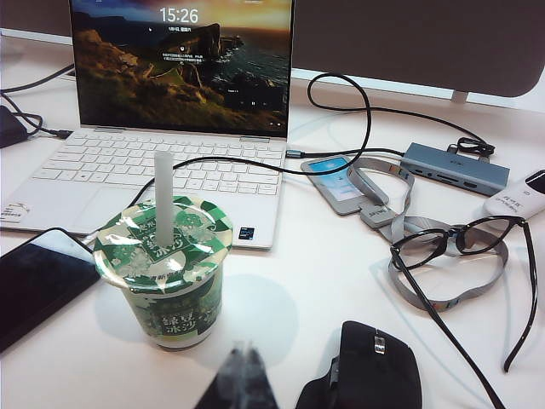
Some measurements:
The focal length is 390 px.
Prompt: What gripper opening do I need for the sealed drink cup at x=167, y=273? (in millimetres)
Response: 84 mm

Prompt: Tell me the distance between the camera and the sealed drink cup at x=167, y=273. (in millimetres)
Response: 236 mm

